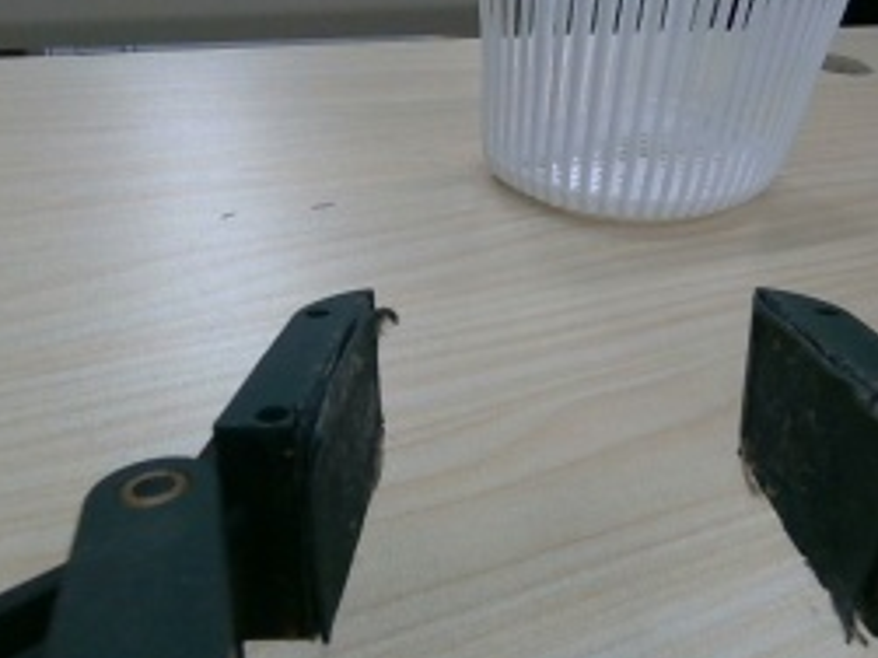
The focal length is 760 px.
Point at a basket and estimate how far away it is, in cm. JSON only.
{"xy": [662, 64], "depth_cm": 24.9}
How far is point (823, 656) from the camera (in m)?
0.145
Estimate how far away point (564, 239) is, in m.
0.276
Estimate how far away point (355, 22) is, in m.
1.599
